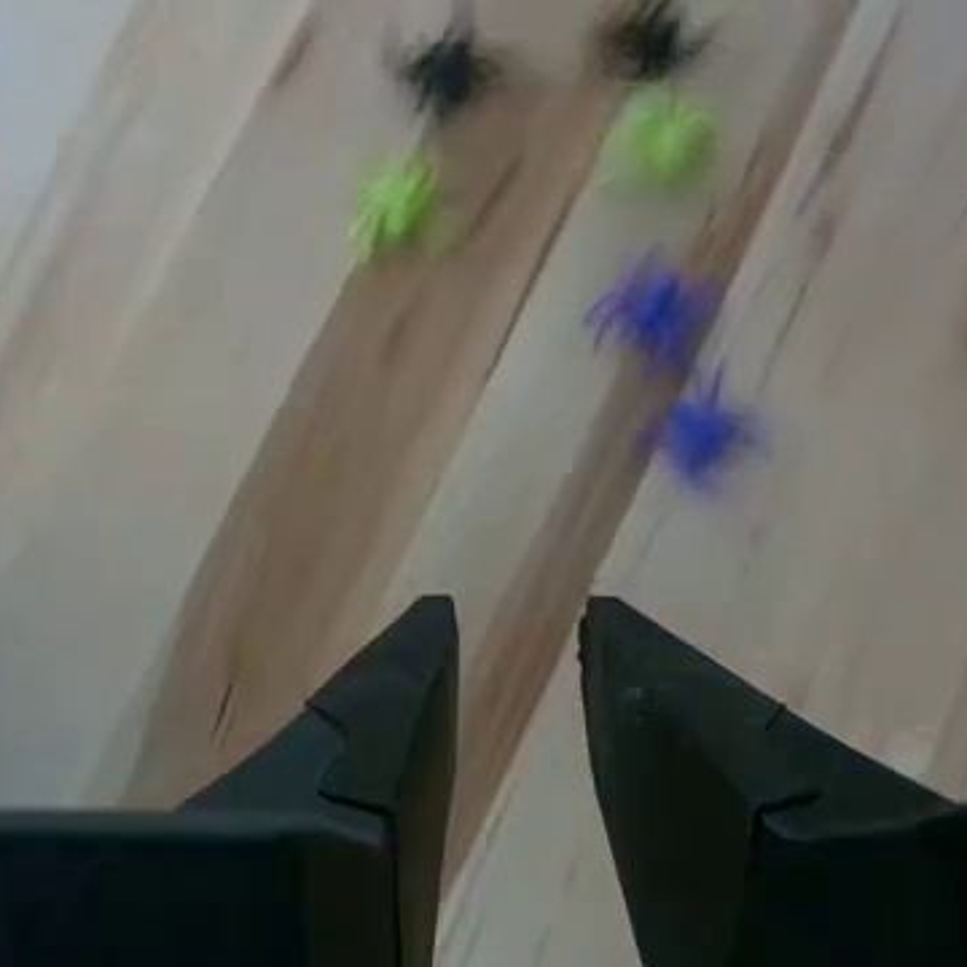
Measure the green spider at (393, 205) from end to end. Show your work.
Real size ≈ 2.3 cm
Edges: (393, 162), (393, 248)
Size in pixels = 248 - 162 = 86 px
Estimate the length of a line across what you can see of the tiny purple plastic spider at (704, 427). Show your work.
Real size ≈ 2.0 cm
Edges: (679, 399), (735, 462)
Size in pixels = √((735 - 679)² + (462 - 399)²) = 84 px
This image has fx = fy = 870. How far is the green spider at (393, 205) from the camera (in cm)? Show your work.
Depth = focal length × real size / size in pixels = 870 × 2.3 / 86 = 23.3 cm
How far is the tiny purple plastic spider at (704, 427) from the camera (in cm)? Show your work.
Depth = focal length × real size / size in pixels = 870 × 2.0 / 84 = 20.7 cm
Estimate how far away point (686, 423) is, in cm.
21.5
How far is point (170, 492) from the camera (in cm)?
21.6
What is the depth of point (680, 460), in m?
0.214
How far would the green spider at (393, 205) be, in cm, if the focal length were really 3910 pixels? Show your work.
Depth = focal length × real size / size in pixels = 3910 × 2.3 / 86 = 104.6 cm
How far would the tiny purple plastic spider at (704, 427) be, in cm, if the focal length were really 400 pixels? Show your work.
Depth = focal length × real size / size in pixels = 400 × 2.0 / 84 = 9.5 cm
